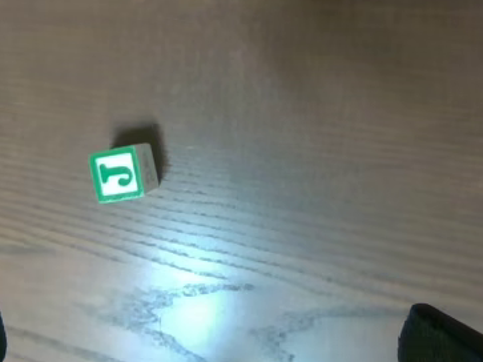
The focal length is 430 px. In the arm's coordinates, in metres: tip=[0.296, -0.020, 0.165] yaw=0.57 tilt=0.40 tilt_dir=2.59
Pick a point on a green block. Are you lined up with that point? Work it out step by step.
Green block: pixel (121, 165)
Spot straight below the gripper: (247, 201)
Gap right in the image ≈ -0.069 m
Gap up in the image ≈ 0.023 m
Image right, in the arm's axes = (cos(yaw), sin(yaw)) = (cos(0.57), sin(0.57)) = (0.842, 0.540)
Image up, in the arm's axes = (-sin(yaw), cos(yaw)) = (-0.540, 0.842)
Move = gap right · image right + gap up · image up = -0.069 · (0.842, 0.540) + 0.023 · (-0.540, 0.842) = (-0.071, -0.018) m
New position = tip + move = (0.296, -0.020) + (-0.071, -0.018) = (0.225, -0.038) m
Length of the move = √((-0.071)² + (-0.018)²) = 0.073 m
Lined up (within 0.02 m)? 0.073 ≥ 0.02, so no
